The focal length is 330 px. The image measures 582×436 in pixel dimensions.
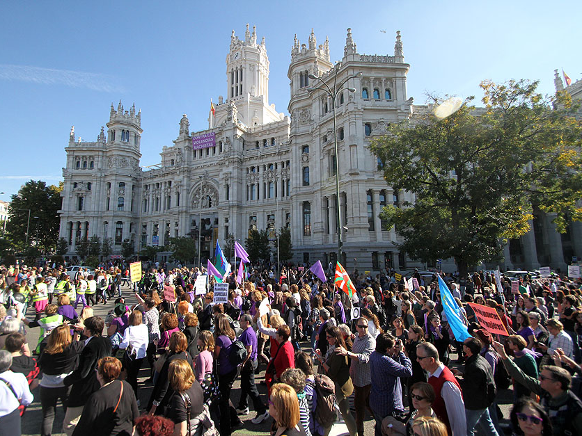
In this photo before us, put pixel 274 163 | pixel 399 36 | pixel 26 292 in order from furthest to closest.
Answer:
pixel 274 163 > pixel 399 36 > pixel 26 292

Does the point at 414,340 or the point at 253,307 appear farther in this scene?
the point at 253,307

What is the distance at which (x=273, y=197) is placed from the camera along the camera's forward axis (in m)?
54.5

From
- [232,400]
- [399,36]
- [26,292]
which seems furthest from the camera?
[399,36]

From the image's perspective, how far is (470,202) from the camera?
17583 mm

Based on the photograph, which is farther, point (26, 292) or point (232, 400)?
point (26, 292)

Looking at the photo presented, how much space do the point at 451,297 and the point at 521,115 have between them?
1439cm

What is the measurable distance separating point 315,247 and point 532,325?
30.1 m

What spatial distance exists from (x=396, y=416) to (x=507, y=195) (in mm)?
17459

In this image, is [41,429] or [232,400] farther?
[232,400]

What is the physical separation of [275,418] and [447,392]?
7.68 ft

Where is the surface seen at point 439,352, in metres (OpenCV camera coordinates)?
(3.49, 3.18, 7.83)

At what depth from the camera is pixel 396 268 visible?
32389mm

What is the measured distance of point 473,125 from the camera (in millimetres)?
17234

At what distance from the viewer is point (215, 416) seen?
582 cm

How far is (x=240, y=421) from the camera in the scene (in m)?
6.10

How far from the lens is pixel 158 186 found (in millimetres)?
65758

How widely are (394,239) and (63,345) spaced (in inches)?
1243

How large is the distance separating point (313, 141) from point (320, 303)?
32222 millimetres

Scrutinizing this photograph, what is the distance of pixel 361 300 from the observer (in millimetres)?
12967

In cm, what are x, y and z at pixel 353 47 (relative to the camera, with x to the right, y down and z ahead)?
(657, -1815, 3494)

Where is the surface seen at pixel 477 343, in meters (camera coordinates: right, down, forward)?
(2.68, 1.81, 4.79)

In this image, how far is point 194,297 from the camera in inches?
568
